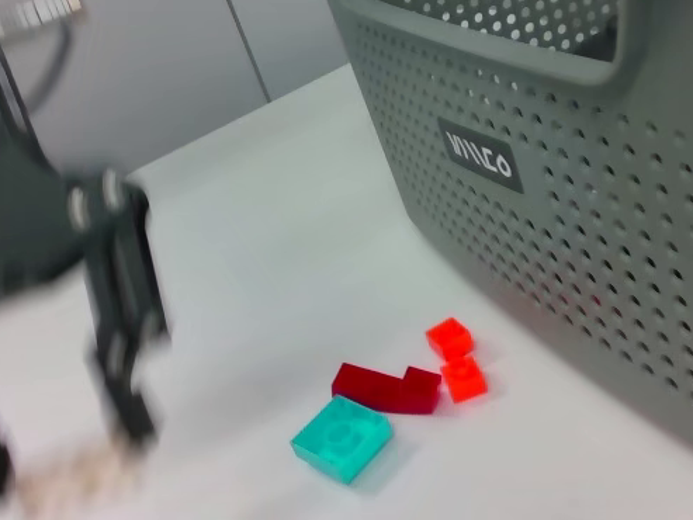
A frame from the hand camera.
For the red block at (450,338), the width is 17 mm.
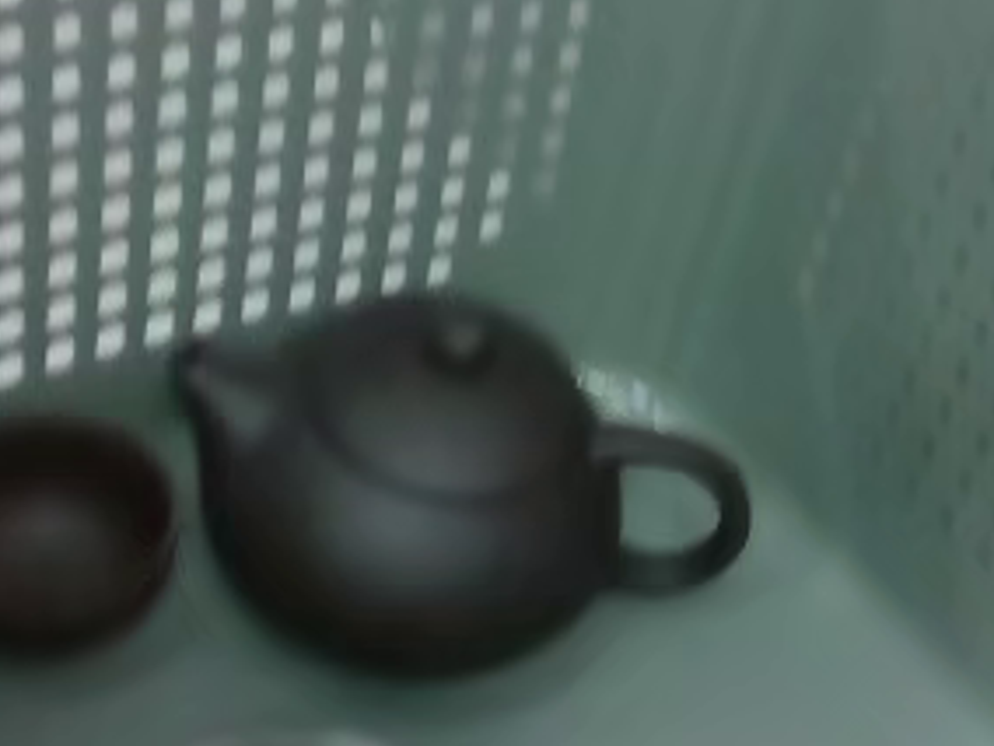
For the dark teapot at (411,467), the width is 86 mm.
